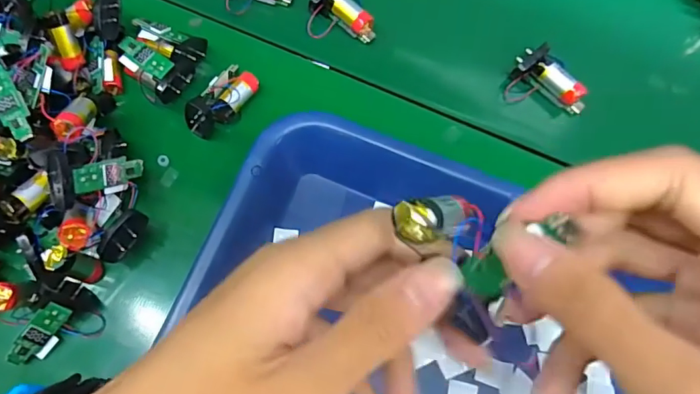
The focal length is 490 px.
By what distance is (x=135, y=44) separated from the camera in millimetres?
305

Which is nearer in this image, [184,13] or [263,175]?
[263,175]

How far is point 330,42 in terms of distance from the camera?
14.17 inches

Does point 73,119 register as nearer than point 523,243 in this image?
No

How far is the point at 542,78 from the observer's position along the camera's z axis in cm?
34.5

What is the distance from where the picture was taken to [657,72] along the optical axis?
370mm

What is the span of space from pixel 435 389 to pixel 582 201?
0.17 meters

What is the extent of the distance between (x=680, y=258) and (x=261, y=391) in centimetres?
14.3

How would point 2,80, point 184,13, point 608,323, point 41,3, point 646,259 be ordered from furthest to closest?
point 184,13, point 41,3, point 2,80, point 646,259, point 608,323

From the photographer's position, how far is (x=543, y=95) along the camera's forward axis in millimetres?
357

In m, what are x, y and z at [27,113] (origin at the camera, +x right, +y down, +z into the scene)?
(-0.182, -0.047, 0.252)

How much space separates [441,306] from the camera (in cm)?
16.3

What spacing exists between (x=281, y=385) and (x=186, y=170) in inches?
7.87

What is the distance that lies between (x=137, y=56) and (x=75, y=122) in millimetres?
74

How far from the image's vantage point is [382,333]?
0.16m

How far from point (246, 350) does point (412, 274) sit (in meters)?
0.06

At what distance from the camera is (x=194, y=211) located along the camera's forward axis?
313 millimetres

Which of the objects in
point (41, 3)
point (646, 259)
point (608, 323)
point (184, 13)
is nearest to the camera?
point (608, 323)

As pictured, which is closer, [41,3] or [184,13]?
[41,3]

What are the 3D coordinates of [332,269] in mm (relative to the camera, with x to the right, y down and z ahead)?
(-7, 24, 164)

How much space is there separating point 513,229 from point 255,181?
0.532 feet

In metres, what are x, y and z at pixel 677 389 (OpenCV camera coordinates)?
(0.079, 0.047, 0.134)

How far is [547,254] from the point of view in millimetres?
157
